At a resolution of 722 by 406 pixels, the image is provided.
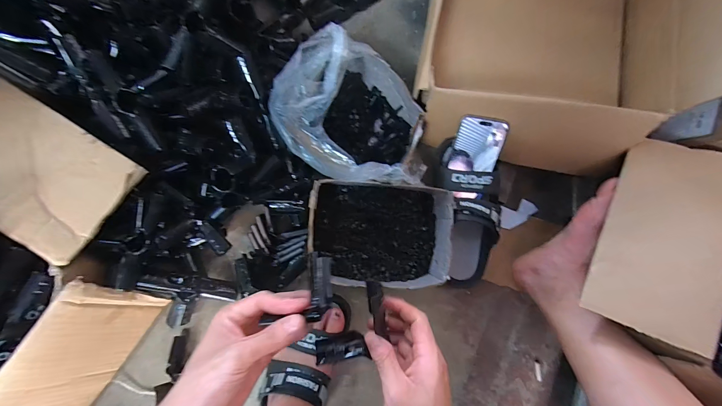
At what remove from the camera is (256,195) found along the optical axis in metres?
0.449

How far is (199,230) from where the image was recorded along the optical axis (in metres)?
0.429

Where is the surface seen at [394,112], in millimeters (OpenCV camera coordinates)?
(59, -160, 539)

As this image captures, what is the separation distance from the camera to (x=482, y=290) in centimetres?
55.1

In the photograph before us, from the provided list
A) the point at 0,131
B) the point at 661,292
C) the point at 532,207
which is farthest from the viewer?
the point at 532,207

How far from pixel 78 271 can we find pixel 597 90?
30.85 inches

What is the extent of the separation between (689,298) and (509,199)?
0.259 metres

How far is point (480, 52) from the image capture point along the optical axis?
0.543m

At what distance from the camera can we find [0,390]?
332 mm

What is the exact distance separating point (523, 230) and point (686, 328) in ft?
0.813

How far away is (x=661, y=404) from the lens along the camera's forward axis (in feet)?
1.136

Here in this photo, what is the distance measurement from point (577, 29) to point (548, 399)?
26.77 inches

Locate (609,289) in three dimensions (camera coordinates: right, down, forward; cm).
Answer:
(32.9, 11.5, 40.4)

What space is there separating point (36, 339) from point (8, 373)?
1.65 inches

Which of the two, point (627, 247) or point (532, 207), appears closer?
point (627, 247)

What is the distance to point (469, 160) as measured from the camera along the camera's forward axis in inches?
18.56

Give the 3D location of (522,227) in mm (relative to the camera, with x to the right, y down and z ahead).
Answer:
(307, 47, 577)

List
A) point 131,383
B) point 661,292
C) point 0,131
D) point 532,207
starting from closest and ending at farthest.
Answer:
point 0,131, point 661,292, point 131,383, point 532,207

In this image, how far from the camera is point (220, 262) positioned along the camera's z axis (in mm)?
496

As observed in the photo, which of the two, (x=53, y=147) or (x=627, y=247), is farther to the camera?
(x=627, y=247)

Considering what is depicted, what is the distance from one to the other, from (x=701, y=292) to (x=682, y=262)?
0.037 metres

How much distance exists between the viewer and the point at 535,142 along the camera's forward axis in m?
0.485
